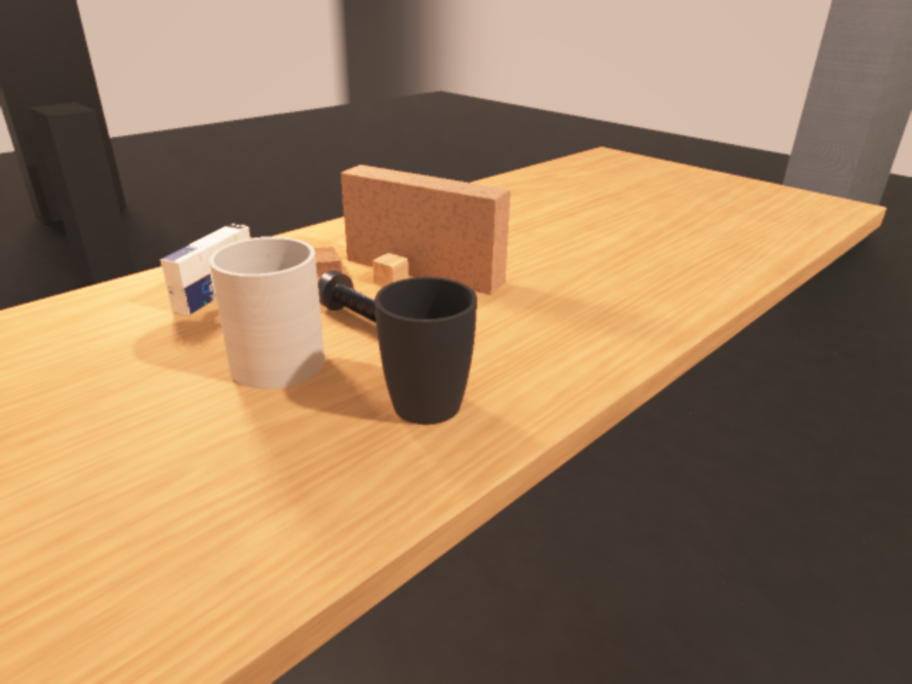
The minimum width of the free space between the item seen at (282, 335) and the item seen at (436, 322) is 67 mm.
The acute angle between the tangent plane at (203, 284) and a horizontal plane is 90°.
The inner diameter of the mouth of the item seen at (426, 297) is 67 mm.
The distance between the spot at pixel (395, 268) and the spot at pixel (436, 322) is 264 mm.
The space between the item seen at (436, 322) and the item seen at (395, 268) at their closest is 181 mm.
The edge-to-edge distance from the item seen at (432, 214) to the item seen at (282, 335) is 153 mm.
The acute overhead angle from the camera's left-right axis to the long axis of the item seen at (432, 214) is 28°.
